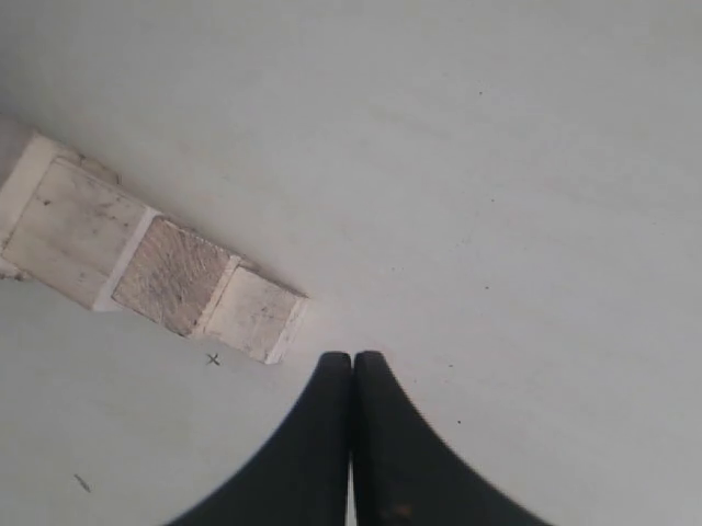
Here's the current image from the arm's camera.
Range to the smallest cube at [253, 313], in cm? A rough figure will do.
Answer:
29
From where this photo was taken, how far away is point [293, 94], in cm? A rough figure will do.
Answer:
34
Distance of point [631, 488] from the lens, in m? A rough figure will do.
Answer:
0.29
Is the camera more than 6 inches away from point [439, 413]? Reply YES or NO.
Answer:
YES
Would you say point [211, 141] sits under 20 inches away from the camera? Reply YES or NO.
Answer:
YES
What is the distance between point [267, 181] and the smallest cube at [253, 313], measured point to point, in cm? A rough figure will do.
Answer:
9
